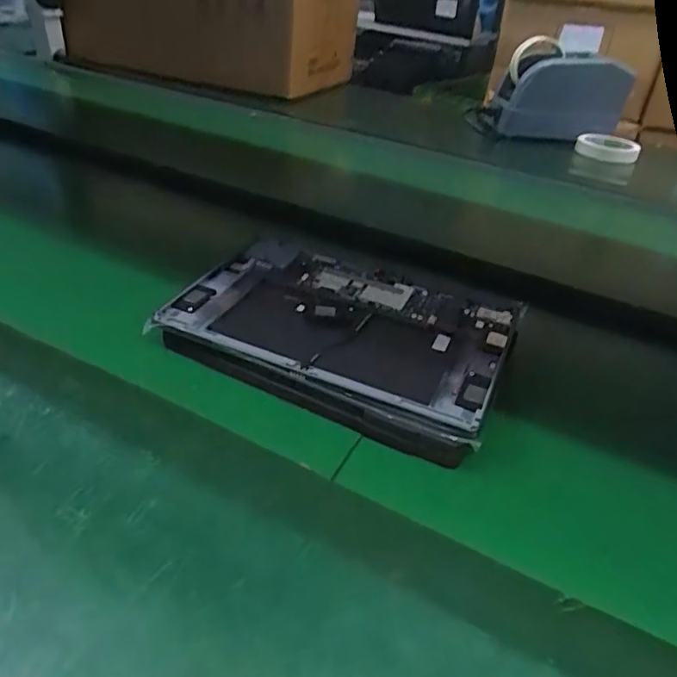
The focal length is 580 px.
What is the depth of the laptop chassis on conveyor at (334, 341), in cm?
46.3
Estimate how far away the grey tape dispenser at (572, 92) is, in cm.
96.2
